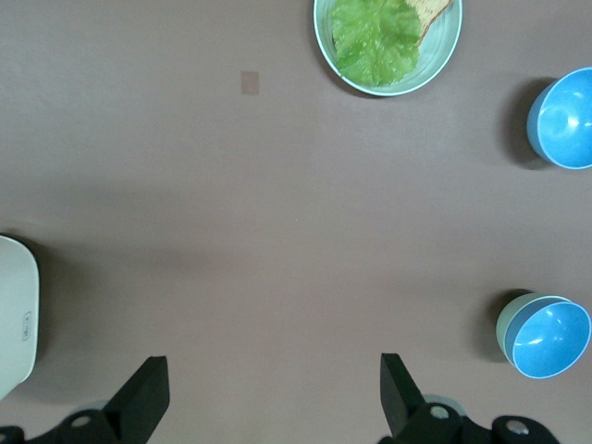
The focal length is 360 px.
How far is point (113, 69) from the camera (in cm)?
46.2
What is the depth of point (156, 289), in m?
0.532
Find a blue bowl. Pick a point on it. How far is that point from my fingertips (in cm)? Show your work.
Where the fingertips would meet: at (276, 361), depth ~ 16.4 cm
Blue bowl: at (560, 116), depth ~ 51.9 cm
Ahead = object depth - fingertip depth = 51.9 - 16.4 = 35.5 cm
Right of the fingertips ~ 39.2 cm
Down from the fingertips ~ -22.3 cm
Straight-line distance = sqrt(ahead**2 + right**2 + down**2) = sqrt(35.5**2 + 39.2**2 + (-22.3)**2) = 57.4 cm
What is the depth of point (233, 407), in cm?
58.7
